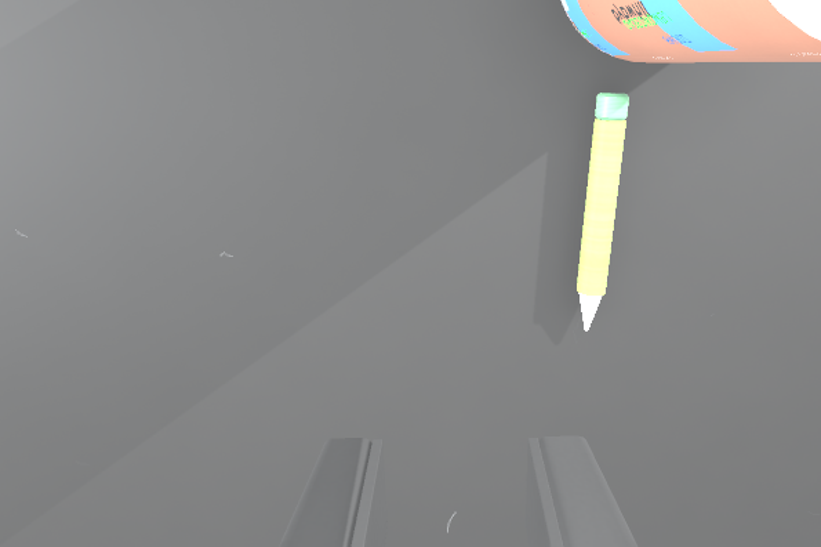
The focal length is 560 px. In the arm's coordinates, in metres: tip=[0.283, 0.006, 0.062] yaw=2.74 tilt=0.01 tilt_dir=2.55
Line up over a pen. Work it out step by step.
Pen: at (600, 200)
Going straight down, the gripper lands at: (447, 244)
Gap right in the image ≈ 0.055 m
Gap up in the image ≈ 0.018 m
Image right, in the arm's axes = (cos(yaw), sin(yaw)) = (cos(2.74), sin(2.74)) = (-0.920, 0.391)
Image up, in the arm's axes = (-sin(yaw), cos(yaw)) = (-0.391, -0.920)
Move = gap right * image right + gap up * image up = 0.055 * (-0.920, 0.391) + 0.018 * (-0.391, -0.920) = (-0.058, 0.005) m
New position = tip + move = (0.283, 0.006) + (-0.058, 0.005) = (0.225, 0.011) m
Length of the move = sqrt((-0.058)^2 + 0.005^2) = 0.058 m
Lined up before moving (within 0.02 m)? 0.058 >= 0.02, so no
